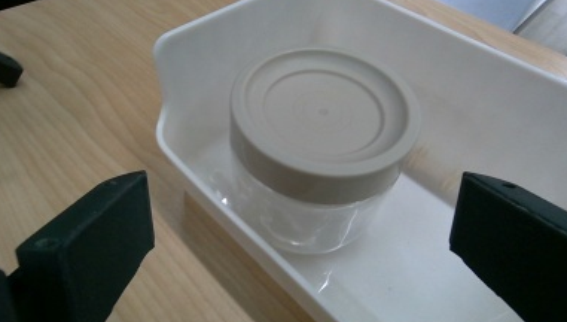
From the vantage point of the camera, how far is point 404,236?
19.5 centimetres

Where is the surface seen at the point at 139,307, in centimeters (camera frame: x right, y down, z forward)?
(-7.4, 7.5, 16.1)

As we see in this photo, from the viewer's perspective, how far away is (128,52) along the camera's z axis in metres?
0.291

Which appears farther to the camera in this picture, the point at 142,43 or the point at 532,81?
the point at 142,43

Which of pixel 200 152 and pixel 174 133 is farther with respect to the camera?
pixel 200 152

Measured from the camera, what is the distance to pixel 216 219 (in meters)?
0.179

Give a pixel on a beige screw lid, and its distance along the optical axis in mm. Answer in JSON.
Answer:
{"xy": [322, 136], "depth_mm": 129}

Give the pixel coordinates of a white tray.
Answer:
[182,157]

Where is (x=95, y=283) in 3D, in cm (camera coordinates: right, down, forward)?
(-3.8, 2.5, 6.4)

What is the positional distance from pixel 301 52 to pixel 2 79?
0.250m

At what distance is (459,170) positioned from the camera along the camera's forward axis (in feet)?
0.671

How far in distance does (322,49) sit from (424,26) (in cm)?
6.6

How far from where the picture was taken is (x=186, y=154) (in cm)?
20.5

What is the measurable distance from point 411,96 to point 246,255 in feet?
0.390

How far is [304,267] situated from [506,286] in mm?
113

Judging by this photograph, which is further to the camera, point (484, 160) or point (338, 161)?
point (484, 160)

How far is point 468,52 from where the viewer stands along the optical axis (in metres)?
0.171

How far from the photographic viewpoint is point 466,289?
17.8cm

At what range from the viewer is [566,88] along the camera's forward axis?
15.3 centimetres
